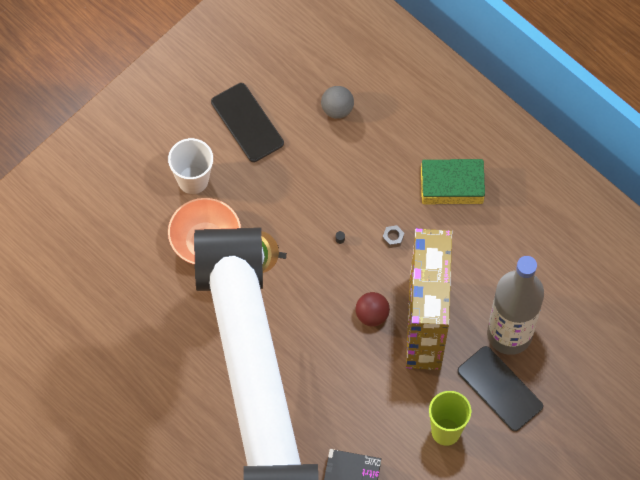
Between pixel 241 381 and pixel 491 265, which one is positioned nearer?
pixel 241 381

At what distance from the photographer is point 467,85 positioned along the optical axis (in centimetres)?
380.0

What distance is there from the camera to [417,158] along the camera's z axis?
3.746 meters

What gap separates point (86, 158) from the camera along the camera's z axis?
12.274 feet

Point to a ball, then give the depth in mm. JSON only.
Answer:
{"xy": [337, 102], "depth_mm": 3726}

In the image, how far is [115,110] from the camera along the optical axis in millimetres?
3777

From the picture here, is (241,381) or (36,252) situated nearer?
(241,381)

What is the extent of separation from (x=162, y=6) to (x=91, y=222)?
3.363ft

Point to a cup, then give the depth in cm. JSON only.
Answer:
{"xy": [191, 164], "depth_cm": 372.5}

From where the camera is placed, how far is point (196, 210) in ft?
12.079

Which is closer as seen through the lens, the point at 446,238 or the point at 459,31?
the point at 446,238

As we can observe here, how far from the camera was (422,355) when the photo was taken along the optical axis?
353.7cm

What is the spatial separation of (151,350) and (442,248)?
20.66 inches

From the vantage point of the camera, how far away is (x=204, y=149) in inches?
144.45

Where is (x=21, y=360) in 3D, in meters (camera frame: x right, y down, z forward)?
(-0.491, 0.198, 3.599)

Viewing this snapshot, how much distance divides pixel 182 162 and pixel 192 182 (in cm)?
7.0

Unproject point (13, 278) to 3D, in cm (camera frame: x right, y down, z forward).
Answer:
(-51.2, 6.4, 365.5)

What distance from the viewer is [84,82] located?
4.538 m

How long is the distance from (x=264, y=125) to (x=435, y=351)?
0.529m
